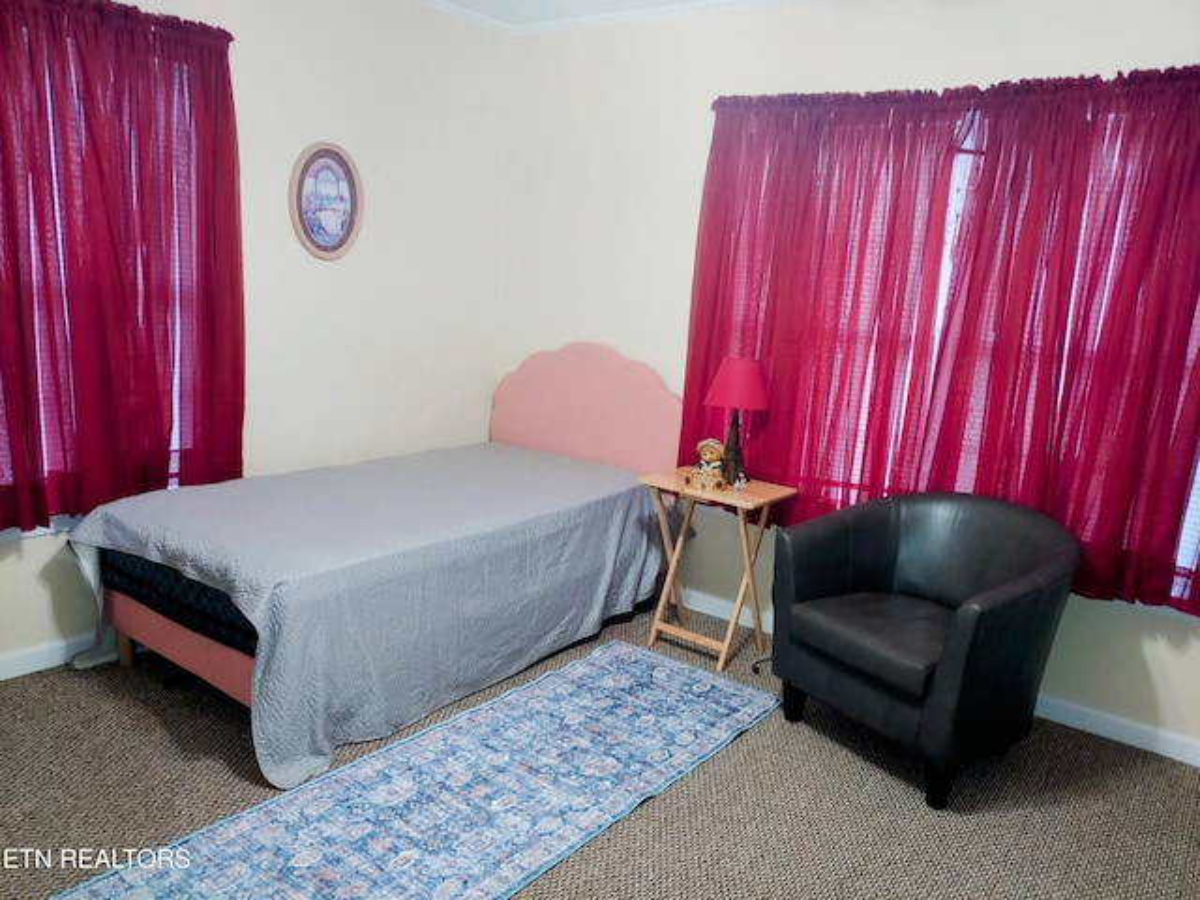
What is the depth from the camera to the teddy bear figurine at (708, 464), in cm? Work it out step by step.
Edges: (706, 438), (706, 491)
Real span across the line of sight ≈ 20.8 cm
Apparent span = 491 - 438 = 53 px
Focal length ≈ 850 px
Distance from the camera = focal length · real span / apparent span = 850 · 20.8 / 53 = 333.6 cm
